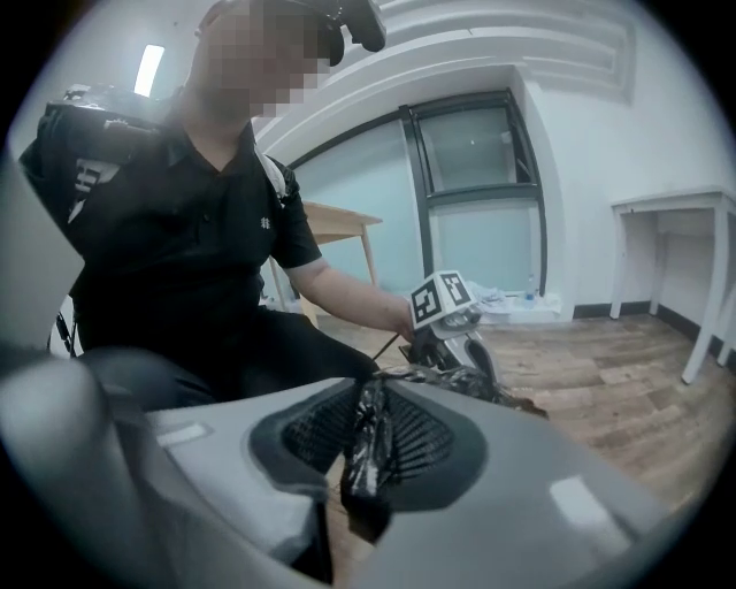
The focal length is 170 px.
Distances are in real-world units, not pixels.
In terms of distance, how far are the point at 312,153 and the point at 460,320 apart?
94.00 inches

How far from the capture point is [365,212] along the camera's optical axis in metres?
1.643

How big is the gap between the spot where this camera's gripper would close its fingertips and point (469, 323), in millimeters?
207

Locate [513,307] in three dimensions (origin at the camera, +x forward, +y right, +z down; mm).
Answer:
(946, 945, 85)

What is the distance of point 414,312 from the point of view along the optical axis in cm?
26.0

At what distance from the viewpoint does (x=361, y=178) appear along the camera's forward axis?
1556 millimetres

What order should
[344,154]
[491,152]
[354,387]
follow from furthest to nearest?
[344,154] > [491,152] > [354,387]

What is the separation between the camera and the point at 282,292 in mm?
2054

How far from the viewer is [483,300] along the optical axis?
42.07 inches

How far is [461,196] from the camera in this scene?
1.157 m

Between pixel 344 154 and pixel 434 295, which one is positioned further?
pixel 344 154

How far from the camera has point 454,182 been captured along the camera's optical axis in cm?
132.9

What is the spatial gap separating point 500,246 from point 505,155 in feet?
2.788

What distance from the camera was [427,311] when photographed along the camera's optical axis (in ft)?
0.779

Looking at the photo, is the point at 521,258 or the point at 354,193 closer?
the point at 521,258

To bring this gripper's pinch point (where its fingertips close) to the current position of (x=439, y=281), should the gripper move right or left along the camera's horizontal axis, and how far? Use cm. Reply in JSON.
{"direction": "right", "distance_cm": 10.5}

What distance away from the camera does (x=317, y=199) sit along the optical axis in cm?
185.6

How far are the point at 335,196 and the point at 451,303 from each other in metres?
1.940

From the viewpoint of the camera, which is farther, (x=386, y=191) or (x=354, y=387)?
(x=386, y=191)

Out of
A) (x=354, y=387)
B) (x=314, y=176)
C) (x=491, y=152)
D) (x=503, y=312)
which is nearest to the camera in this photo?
(x=354, y=387)

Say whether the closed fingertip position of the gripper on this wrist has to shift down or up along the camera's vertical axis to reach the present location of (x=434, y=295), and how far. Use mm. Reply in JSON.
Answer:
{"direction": "up", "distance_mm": 53}

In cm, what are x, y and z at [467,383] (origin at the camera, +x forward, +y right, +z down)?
(18.6, 12.2, 11.1)

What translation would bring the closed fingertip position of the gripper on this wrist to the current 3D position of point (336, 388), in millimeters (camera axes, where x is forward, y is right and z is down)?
(-13, -12, 2)

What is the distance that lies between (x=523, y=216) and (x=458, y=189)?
564 mm

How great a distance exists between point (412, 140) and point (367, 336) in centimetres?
162.3

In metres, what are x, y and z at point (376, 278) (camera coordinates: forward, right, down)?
(1.263, 0.053, -0.115)

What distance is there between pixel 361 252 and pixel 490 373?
1.682 m
